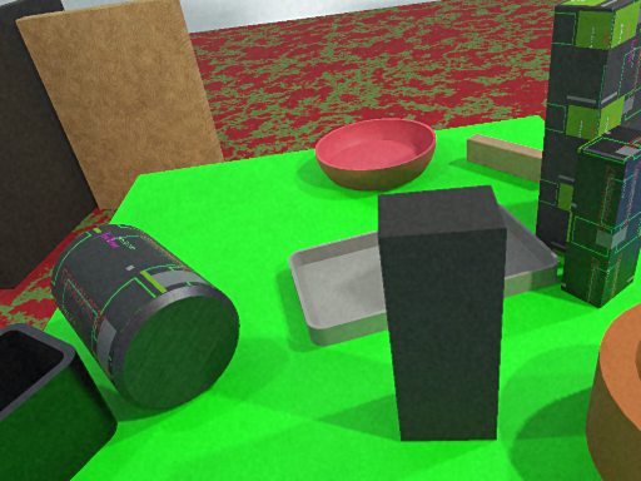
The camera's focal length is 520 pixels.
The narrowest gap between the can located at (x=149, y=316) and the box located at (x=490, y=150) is 27.7 cm.
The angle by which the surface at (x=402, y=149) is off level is 0 deg.
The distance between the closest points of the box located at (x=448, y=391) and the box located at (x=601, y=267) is 9.2 cm.
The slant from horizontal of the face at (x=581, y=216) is 90 deg.
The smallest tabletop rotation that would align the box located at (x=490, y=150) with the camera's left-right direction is 52 deg.
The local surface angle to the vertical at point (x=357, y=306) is 90 deg.
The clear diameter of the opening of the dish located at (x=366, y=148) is 10.9 cm.
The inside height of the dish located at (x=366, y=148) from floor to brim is 2.0 cm.
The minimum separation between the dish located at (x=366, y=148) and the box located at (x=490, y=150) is 2.7 cm.
